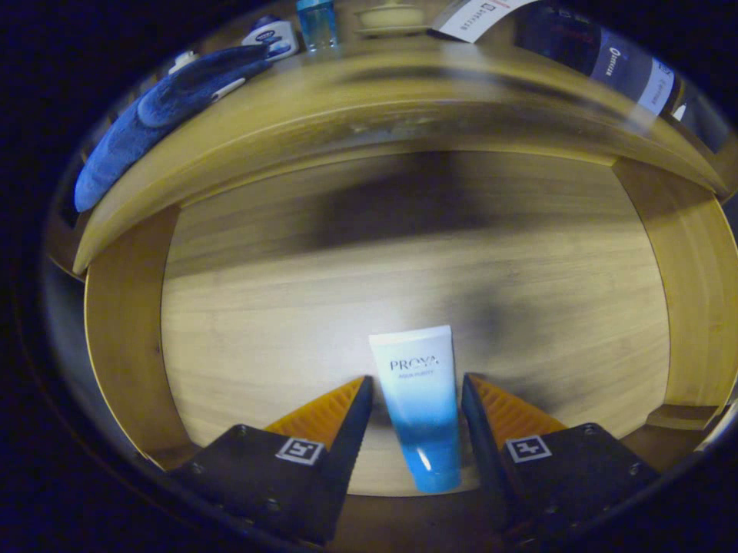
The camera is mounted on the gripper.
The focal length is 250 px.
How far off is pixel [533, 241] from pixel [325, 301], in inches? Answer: 6.1 in
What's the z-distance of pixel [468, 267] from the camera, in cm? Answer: 15.6 cm
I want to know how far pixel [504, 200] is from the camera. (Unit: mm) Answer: 165 mm
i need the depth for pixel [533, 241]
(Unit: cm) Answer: 15.3 cm
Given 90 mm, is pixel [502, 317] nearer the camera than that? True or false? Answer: false
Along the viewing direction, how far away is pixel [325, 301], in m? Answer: 0.165 m
